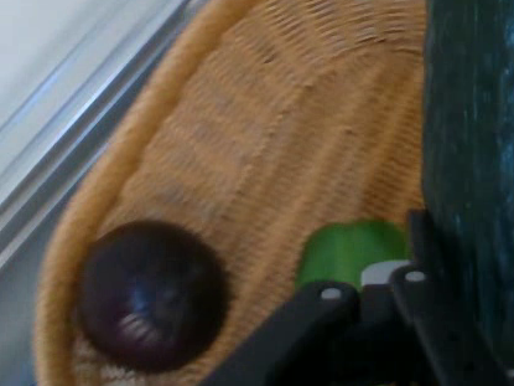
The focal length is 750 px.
Not the length, the width: how wide is the dark purple round vegetable at (x=150, y=294), in mm?
77
Which has the larger depth value, the cucumber at (x=499, y=73) or the green pepper at (x=348, y=253)?
green pepper
What is the distance between the dark purple round vegetable at (x=150, y=294) and the green pepper at (x=348, y=253), measured point to point, in mm?
103
Which is the far one, the dark purple round vegetable at (x=150, y=294) or the basket at (x=257, y=124)?
basket
